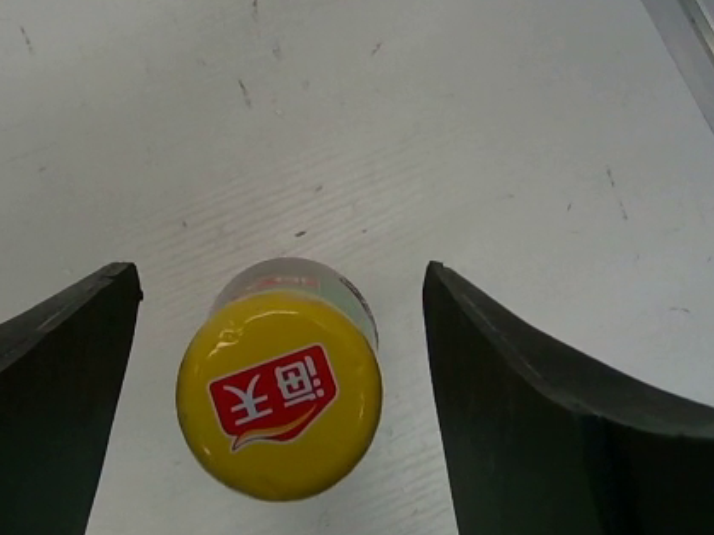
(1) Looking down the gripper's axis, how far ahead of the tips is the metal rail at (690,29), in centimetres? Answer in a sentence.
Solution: Moving straight along its axis, the tool tip reaches the level of the metal rail at (690,29) after 19cm.
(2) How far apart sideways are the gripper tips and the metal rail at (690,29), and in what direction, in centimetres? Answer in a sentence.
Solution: To be in line with the metal rail at (690,29), the fingertips should slide 19cm right.
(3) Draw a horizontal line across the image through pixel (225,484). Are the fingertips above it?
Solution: Yes.
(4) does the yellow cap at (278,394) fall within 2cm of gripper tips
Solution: no
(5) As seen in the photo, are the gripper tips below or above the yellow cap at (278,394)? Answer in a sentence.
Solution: In the photo, the gripper tips are above the yellow cap at (278,394).
